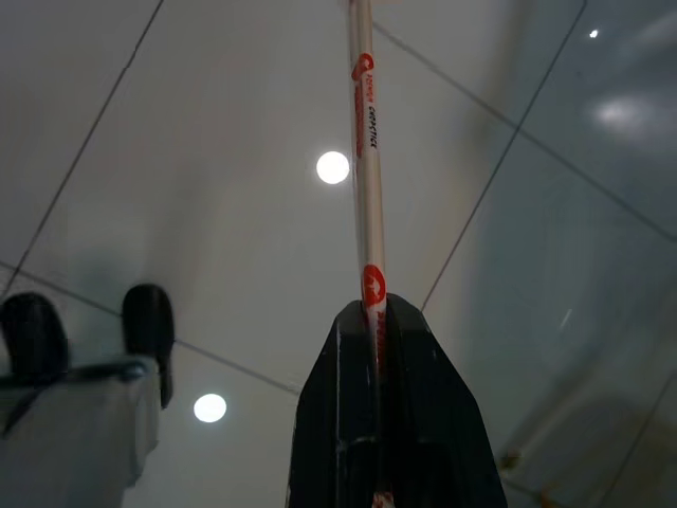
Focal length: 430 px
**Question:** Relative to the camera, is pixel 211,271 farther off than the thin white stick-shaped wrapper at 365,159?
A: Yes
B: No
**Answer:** A

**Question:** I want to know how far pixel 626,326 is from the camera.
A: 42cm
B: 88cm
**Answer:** B

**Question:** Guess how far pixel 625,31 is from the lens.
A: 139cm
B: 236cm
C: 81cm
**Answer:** C

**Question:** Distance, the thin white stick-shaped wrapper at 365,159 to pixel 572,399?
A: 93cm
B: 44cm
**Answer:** A

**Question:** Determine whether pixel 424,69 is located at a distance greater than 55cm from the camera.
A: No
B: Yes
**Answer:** B

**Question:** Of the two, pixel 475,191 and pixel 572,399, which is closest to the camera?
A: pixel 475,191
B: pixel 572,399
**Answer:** A

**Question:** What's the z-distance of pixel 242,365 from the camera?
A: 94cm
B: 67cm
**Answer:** B

